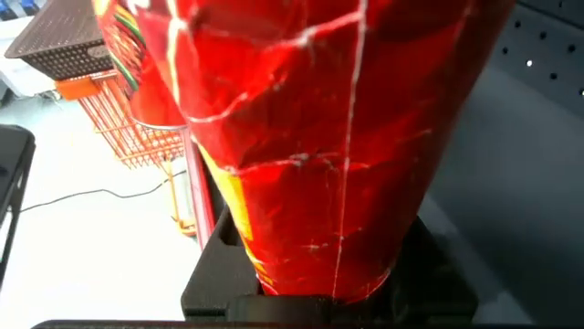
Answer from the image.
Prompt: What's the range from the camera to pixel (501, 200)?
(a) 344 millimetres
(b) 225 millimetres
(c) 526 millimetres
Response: b

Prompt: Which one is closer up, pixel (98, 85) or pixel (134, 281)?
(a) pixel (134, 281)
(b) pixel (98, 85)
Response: b

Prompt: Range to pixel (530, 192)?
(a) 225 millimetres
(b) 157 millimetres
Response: a

